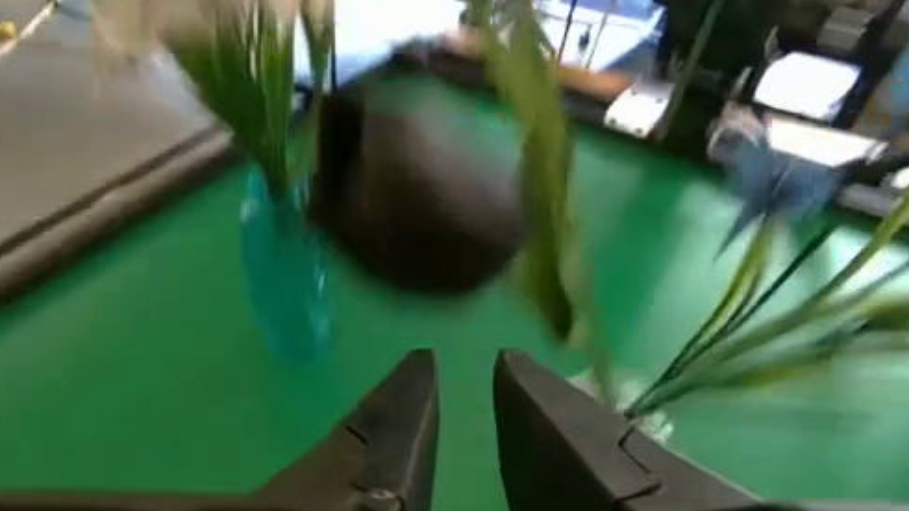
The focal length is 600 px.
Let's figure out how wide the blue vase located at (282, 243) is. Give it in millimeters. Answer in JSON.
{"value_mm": 51}
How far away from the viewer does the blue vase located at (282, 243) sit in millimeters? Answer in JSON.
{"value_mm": 369}
